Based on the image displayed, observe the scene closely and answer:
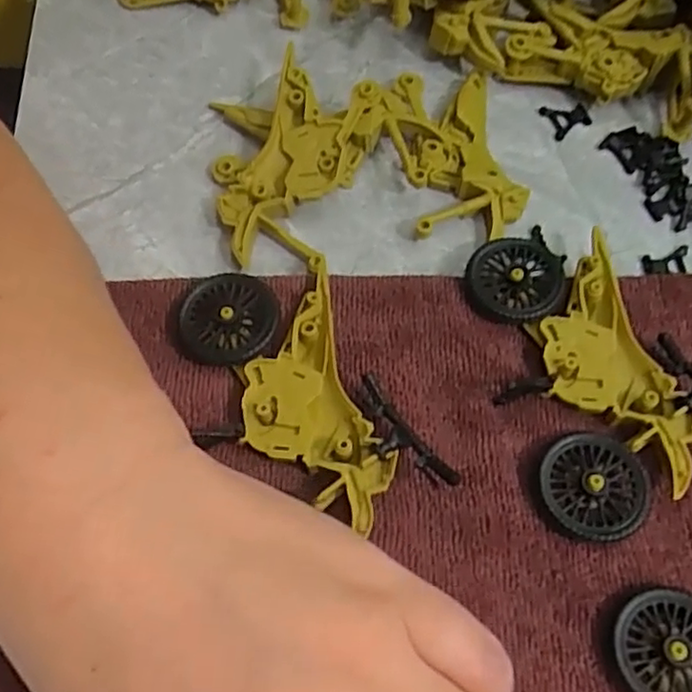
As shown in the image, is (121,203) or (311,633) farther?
(121,203)

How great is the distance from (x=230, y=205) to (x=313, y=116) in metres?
0.053

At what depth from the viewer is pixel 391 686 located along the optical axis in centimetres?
13.6

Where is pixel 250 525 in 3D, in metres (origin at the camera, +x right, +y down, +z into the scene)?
(-0.021, 0.039, 0.145)

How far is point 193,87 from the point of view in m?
0.321

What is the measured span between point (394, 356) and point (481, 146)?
0.114m

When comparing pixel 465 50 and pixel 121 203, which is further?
pixel 465 50

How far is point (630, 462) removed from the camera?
230 mm

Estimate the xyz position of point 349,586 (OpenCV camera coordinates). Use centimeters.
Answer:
(0.1, 5.2, 14.5)

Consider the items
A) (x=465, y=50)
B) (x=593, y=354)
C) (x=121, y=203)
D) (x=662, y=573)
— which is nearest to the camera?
(x=662, y=573)

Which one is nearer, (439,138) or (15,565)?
(15,565)

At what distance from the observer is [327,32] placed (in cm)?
34.5

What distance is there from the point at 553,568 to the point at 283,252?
0.159m

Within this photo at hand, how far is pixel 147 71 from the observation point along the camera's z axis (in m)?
0.331

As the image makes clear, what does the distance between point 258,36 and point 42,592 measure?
0.292 meters

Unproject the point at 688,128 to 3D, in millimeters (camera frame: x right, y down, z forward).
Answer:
(158, -100, 308)

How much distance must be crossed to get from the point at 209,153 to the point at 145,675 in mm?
233

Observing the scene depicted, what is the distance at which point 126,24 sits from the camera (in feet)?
1.130

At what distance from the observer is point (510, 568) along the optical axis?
0.222 m

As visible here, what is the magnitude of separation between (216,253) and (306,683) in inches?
7.44

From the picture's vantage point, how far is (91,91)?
0.317 metres

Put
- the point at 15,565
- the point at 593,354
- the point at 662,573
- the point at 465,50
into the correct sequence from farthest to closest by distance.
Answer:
the point at 465,50, the point at 593,354, the point at 662,573, the point at 15,565

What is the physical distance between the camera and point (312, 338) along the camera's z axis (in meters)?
0.252
